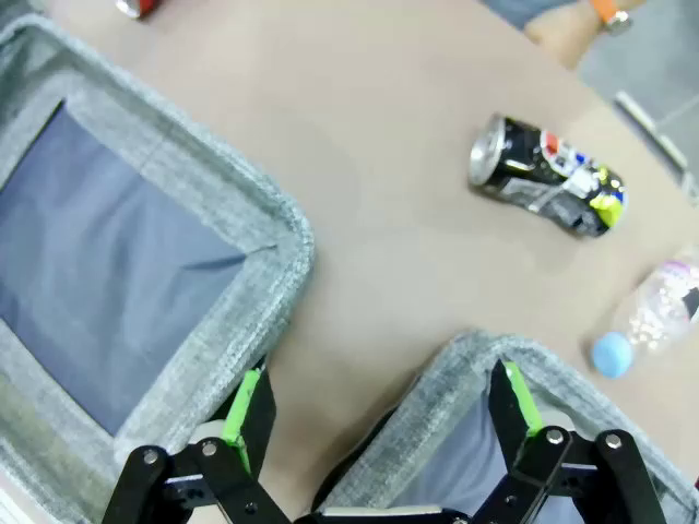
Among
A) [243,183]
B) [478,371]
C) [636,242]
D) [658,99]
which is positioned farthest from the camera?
[658,99]

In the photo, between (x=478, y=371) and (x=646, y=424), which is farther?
(x=646, y=424)

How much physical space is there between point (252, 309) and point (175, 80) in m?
0.184

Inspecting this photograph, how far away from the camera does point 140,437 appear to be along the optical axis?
0.706ft

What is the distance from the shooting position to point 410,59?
277 mm

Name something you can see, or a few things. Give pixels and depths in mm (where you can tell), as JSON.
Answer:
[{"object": "crushed dark printed can", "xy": [546, 174], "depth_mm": 230}, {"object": "clear bottle", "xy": [661, 312]}]

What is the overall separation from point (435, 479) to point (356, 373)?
90 millimetres

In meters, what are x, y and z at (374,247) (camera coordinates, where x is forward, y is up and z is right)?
(0.256, 0.016, 0.017)

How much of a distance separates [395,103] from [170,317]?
212mm

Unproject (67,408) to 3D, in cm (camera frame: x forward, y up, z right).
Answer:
(21.7, -9.4, -19.3)

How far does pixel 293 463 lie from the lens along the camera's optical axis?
23.4 centimetres

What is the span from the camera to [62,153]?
23.6 cm

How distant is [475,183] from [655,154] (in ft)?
5.764

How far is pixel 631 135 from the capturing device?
29.4 cm

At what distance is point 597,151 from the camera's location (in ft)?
0.938

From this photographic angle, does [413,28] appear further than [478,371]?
Yes

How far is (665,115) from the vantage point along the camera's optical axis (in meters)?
1.328

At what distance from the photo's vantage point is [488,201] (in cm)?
26.8
